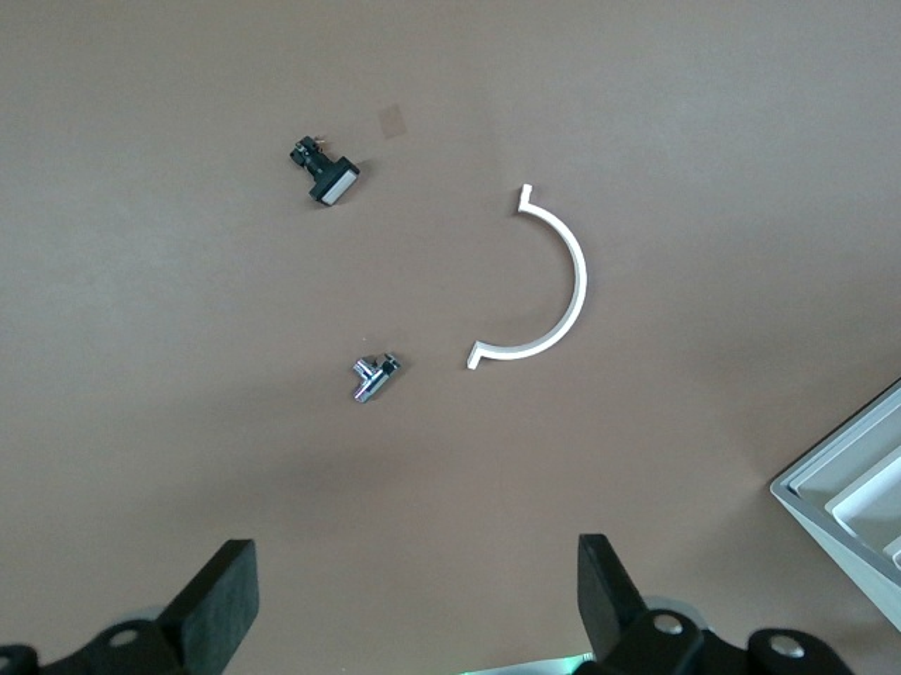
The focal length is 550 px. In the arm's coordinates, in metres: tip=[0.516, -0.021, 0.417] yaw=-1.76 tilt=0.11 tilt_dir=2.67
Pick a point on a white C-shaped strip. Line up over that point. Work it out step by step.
White C-shaped strip: pixel (532, 348)
Going straight down, the gripper lands at: (457, 326)
Offset right in the image ≈ 0.078 m
Offset up in the image ≈ -0.022 m
Image right, in the arm's axes = (cos(yaw), sin(yaw)) = (cos(-1.76), sin(-1.76)) = (-0.188, -0.982)
Image up, in the arm's axes = (-sin(yaw), cos(yaw)) = (0.982, -0.188)
Move = offset right × image right + offset up × image up = 0.078 × (-0.188, -0.982) + (-0.022) × (0.982, -0.188) = (-0.036, -0.072) m
New position = tip + move = (0.516, -0.021) + (-0.036, -0.072) = (0.480, -0.093) m
Distance to move = √((-0.036)² + (-0.072)²) = 0.080 m
Lined up already (within 0.02 m)? 0.080 ≥ 0.02, so no
